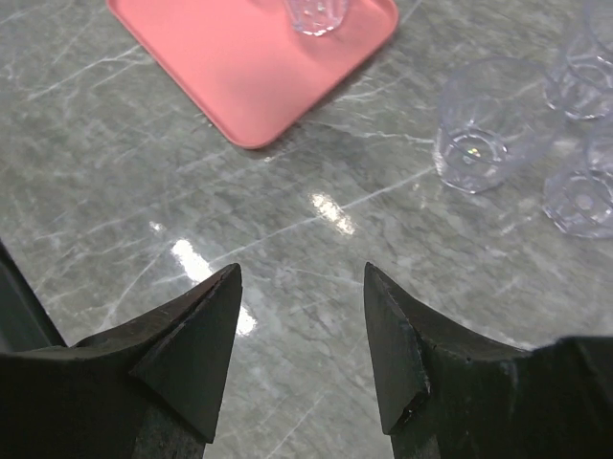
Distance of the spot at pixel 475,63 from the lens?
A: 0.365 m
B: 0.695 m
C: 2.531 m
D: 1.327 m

A

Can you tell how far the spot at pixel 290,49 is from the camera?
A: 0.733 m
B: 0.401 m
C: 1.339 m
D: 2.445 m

B

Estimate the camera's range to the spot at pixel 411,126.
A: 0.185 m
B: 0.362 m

B

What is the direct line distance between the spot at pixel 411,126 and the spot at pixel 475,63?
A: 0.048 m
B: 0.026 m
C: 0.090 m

C

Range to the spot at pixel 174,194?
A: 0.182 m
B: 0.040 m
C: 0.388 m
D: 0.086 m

C

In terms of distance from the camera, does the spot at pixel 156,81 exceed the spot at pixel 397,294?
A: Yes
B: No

A

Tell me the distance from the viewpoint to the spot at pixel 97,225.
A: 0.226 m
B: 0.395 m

B

